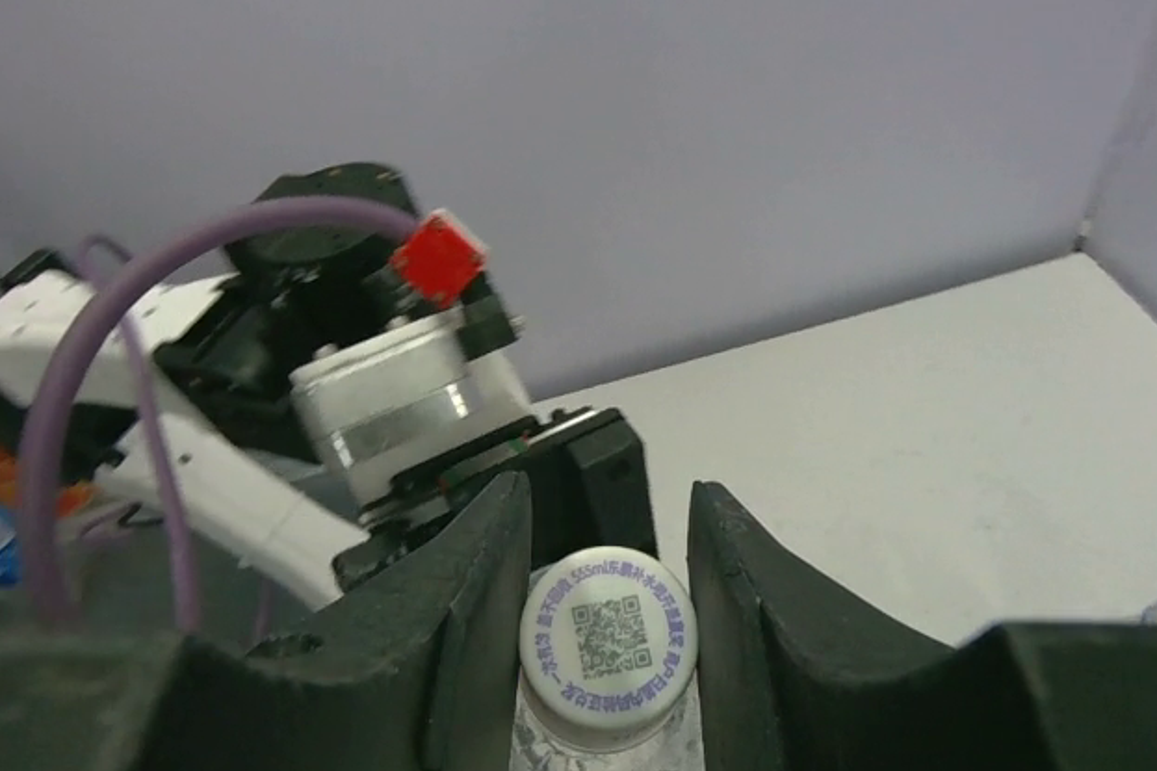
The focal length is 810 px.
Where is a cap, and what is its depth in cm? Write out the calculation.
Location: (606, 640)
Endpoints: (609, 547), (609, 736)
Apparent size = 736 - 547 = 189 px
Physical size ≈ 2.9 cm
Distance from the camera = focal length × physical size / apparent size = 810 × 2.9 / 189 = 12.4 cm
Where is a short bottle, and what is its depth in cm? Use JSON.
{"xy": [606, 732], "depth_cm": 12.3}
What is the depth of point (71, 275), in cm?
46.6
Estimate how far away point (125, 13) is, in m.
0.528
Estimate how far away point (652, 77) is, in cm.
65.4
